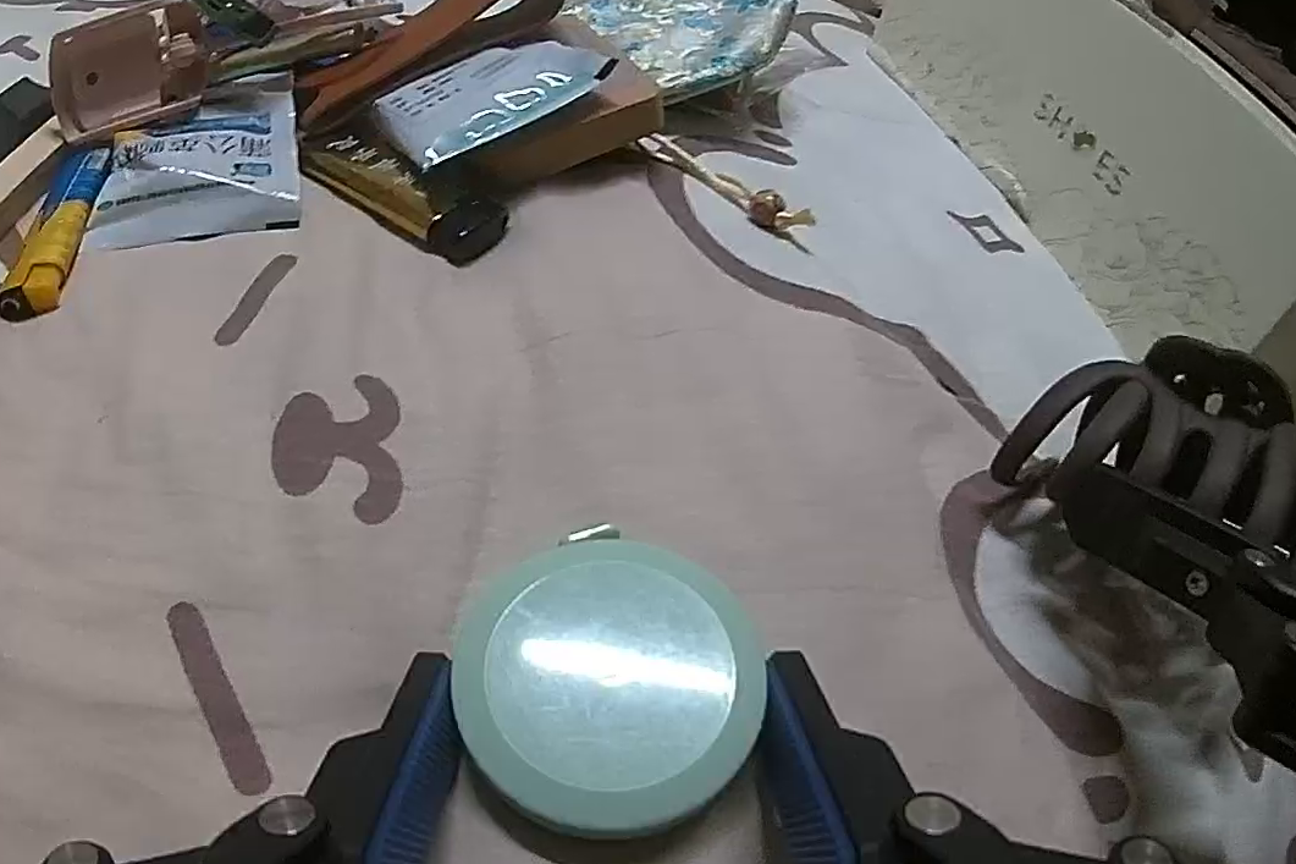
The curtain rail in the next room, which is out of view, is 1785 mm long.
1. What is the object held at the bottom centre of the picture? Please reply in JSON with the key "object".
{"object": "round mint-green case"}
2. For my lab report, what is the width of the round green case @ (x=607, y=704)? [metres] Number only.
0.048
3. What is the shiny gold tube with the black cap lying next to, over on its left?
It is lying next to a white packet with printed writing on it.
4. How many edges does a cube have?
Twelve edges
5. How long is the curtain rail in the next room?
The curtain rail in the next room is 1785 mm long.
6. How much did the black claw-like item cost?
Can't tell from the photo.
